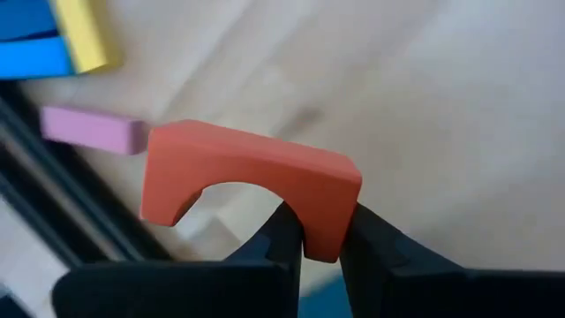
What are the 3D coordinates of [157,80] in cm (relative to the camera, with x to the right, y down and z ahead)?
(-8.8, -5.6, 19.5)

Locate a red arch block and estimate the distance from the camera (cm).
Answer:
(252, 180), 7.8 cm

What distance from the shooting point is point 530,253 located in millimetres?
164

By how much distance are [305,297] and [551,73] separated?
19.2cm

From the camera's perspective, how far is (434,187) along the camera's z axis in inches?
6.61

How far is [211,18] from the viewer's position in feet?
0.58

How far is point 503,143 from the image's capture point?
6.03 inches

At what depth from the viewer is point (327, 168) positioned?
0.08 meters

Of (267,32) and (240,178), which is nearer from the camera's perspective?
(240,178)

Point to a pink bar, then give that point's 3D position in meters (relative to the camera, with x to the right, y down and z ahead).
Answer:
(93, 130), at (-0.135, -0.022, 0.199)

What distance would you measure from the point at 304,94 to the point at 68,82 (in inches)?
7.12

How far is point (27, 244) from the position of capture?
0.883 ft

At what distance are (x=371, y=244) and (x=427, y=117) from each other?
4.65 inches

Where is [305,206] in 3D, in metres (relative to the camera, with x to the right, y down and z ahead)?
(0.006, 0.012, 0.079)

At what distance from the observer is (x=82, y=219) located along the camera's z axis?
0.741 ft

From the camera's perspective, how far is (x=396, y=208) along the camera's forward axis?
0.18 meters

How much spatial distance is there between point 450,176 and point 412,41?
7.8 cm

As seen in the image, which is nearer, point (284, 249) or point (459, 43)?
point (284, 249)

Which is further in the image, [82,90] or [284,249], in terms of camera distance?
[82,90]
